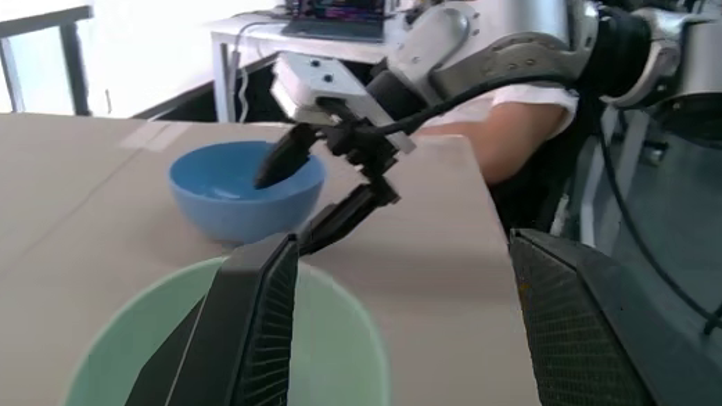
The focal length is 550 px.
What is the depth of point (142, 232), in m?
0.477
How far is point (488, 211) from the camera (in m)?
0.514
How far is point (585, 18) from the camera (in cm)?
35.0
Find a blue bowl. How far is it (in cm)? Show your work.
Pixel: (254, 219)
Edge pixels: (172, 192), (319, 192)
Size in the image = 319 - 172 = 147 px
Actual size ≈ 11.8 cm
Distance from the camera = focal length * actual size / size in the image = 550 * 11.8 / 147 = 44.1 cm
